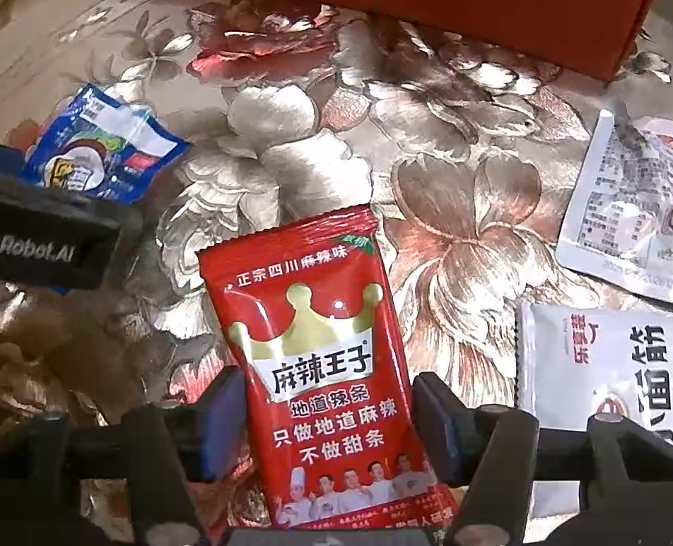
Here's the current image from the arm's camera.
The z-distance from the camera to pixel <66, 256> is 12.1 cm.
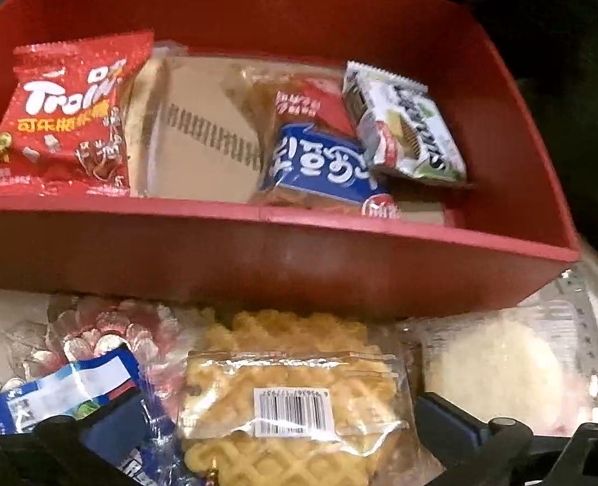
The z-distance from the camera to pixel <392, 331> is 16.9 cm.
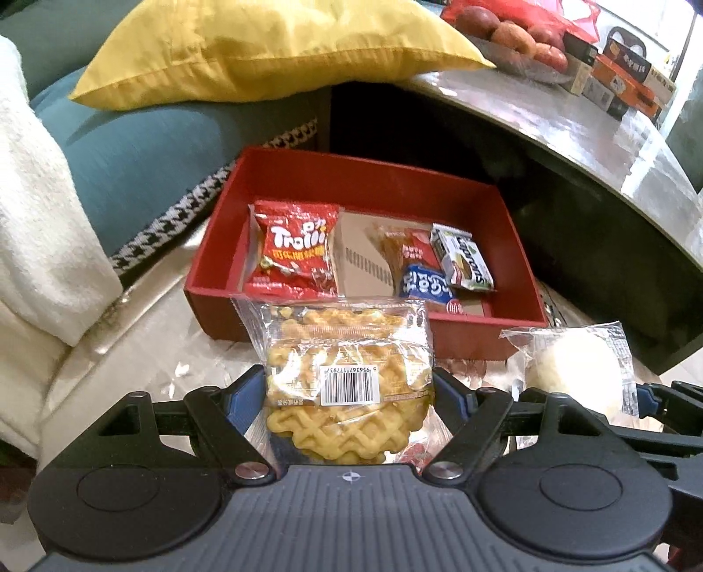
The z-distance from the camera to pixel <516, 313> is 28.2 cm.
